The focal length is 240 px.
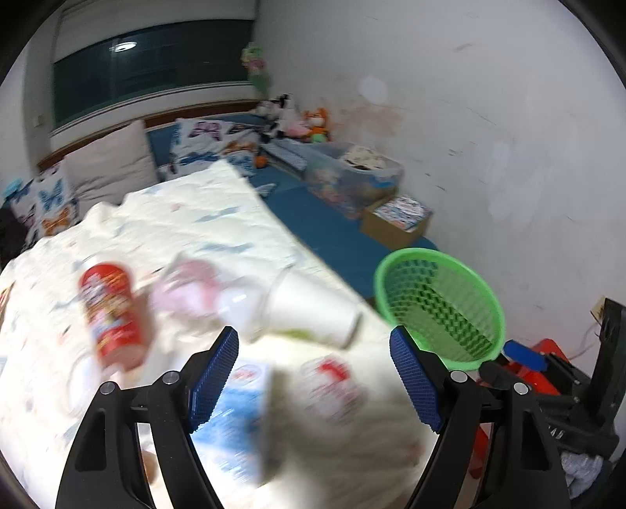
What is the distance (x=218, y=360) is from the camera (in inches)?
3.39

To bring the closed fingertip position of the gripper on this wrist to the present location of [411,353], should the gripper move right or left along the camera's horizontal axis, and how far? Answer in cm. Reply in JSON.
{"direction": "right", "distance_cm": 4.1}

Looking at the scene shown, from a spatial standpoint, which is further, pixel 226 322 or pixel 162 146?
pixel 162 146

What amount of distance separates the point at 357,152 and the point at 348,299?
0.94 m

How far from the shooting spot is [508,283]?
0.73 meters

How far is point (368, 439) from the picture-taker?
0.17 meters

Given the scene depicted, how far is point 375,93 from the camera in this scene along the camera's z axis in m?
0.93

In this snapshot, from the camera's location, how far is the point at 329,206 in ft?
3.63

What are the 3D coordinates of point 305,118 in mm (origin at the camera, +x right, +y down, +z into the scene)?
(-40, -934, 1308)

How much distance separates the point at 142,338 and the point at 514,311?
1.14 metres

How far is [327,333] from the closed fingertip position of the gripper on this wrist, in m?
0.09

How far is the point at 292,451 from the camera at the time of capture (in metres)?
0.16

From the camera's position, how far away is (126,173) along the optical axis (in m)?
1.02

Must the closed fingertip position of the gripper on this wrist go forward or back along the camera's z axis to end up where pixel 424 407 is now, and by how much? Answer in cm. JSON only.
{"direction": "back", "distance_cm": 6.0}

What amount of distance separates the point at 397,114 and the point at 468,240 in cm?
64.7

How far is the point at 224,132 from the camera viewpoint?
1300mm

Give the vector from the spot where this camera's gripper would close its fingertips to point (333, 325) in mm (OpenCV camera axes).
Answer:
(20, 19, 85)

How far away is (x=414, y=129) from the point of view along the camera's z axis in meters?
0.86

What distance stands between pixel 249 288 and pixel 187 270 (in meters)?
0.08

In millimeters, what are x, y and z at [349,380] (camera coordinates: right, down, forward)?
(37, 113, 219)

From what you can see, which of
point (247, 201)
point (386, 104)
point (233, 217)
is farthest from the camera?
point (386, 104)

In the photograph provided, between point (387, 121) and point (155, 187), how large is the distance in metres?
1.01

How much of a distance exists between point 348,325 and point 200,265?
17.5 centimetres

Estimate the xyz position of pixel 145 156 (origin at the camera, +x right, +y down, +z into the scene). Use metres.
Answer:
(-1.004, -0.668, 1.089)

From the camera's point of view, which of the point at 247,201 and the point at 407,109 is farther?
the point at 407,109

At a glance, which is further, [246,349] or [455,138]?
[455,138]

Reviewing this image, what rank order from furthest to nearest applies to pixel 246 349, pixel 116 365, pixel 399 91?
1. pixel 399 91
2. pixel 246 349
3. pixel 116 365
